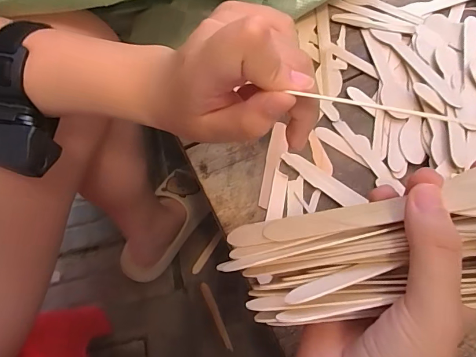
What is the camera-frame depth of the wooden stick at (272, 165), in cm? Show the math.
Edges: (283, 123), (264, 209)
Real size across the view: about 8.3 cm
Size in pixels = sqrt((283 - 264)^2 + (209 - 123)^2) = 88 px
Focal length: about 390 px
Distance = focal length * real size / size in pixels = 390 * 8.3 / 88 = 36.8 cm
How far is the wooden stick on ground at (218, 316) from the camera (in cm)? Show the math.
Edges: (202, 282), (231, 351)
Real size across the view: about 13.4 cm
Size in pixels = sqrt((231 - 202)^2 + (351 - 282)^2) = 75 px
Distance = focal length * real size / size in pixels = 390 * 13.4 / 75 = 69.7 cm
